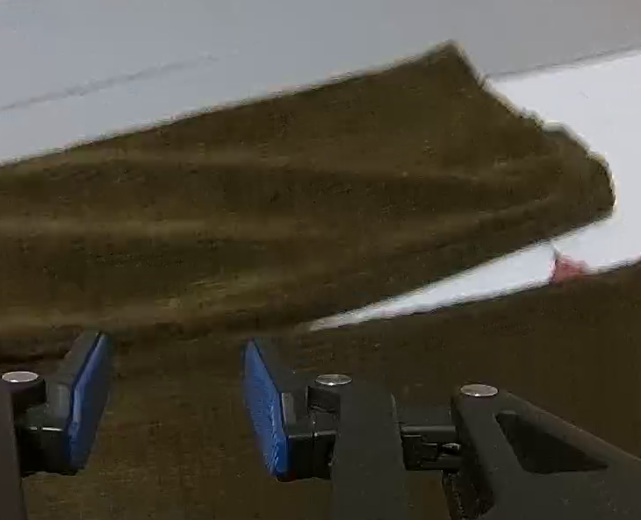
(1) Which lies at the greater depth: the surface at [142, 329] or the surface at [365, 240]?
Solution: The surface at [365, 240].
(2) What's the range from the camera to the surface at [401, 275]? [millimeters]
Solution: Approximately 406 millimetres.
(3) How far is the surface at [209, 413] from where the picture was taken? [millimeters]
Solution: Approximately 334 millimetres.
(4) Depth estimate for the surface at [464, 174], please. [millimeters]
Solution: Approximately 452 millimetres.
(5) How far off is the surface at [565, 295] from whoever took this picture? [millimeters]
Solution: Approximately 380 millimetres.
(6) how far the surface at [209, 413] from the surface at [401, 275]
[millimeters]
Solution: Approximately 146 millimetres.
